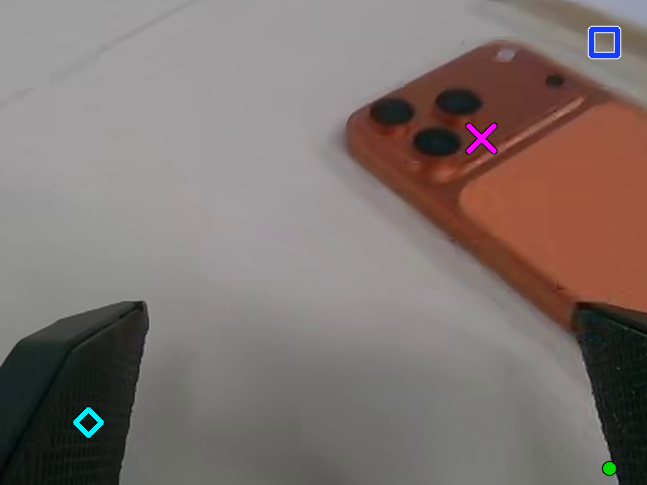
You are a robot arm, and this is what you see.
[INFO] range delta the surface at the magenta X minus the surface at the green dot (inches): 3
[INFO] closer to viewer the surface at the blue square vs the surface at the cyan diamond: surface at the cyan diamond
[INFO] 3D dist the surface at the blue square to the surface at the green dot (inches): 7
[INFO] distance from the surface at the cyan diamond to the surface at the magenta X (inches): 5
